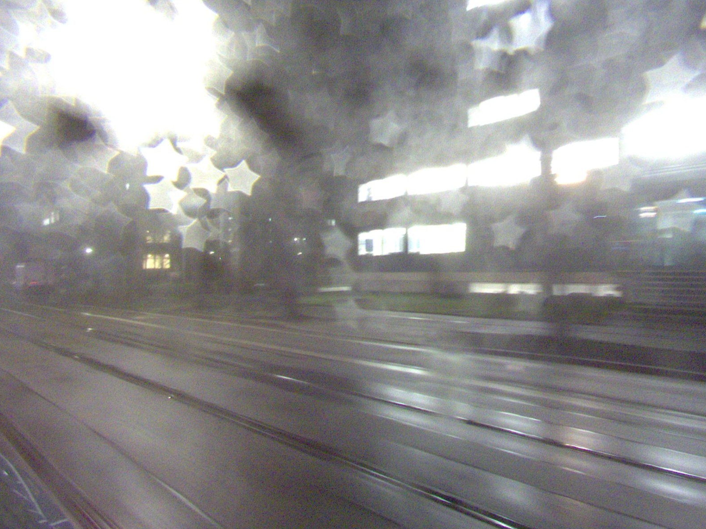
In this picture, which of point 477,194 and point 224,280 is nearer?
point 477,194

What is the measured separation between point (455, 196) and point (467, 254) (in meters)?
3.11

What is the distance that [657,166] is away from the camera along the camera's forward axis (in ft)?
51.7

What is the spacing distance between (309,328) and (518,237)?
60.1 feet

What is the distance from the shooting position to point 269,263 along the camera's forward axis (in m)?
31.6

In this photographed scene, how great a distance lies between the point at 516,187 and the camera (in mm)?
21394

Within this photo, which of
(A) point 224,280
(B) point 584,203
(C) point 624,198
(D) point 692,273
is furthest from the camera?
(A) point 224,280

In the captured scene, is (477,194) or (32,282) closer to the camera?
(477,194)

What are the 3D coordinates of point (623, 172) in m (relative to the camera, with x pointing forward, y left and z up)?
(16.55, -10.39, 3.45)

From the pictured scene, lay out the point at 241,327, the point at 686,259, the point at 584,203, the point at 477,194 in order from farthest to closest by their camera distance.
1. the point at 477,194
2. the point at 584,203
3. the point at 686,259
4. the point at 241,327

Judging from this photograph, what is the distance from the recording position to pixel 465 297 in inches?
748

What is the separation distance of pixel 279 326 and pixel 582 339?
7.58 meters

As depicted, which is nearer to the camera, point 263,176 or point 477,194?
point 263,176

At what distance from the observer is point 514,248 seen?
21.6 metres

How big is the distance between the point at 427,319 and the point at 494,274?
34.6 ft

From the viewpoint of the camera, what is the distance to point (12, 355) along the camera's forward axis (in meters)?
8.16

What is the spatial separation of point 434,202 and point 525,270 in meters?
6.38

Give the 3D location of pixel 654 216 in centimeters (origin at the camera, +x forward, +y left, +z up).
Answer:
(1601, -1121, 173)

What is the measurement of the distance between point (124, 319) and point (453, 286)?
628 inches

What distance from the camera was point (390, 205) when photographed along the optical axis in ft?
88.4

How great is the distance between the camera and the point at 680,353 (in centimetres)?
696

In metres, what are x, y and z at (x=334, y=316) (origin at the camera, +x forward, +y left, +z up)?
(14.12, 0.57, -1.58)

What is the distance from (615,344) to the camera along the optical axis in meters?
7.62
